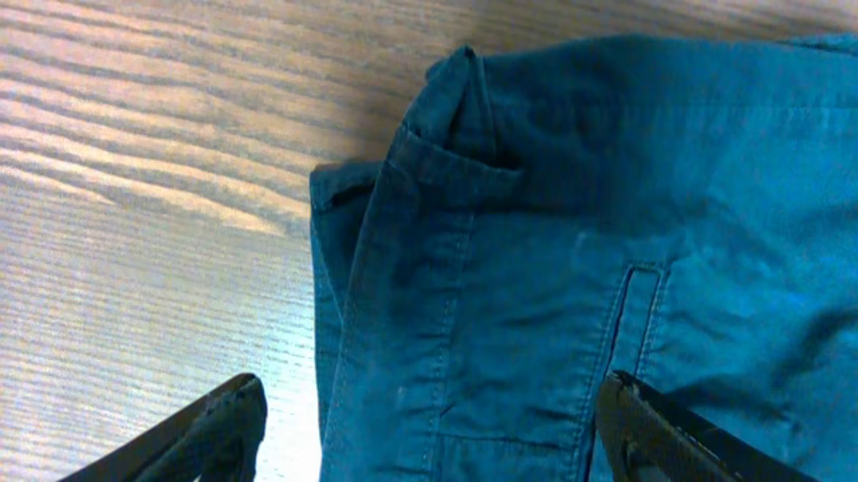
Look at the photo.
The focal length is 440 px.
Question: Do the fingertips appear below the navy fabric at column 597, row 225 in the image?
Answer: yes

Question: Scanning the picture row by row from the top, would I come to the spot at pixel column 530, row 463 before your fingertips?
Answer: no

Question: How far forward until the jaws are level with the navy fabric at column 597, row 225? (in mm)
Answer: 79 millimeters

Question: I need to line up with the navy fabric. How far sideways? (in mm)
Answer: right: 63 millimeters

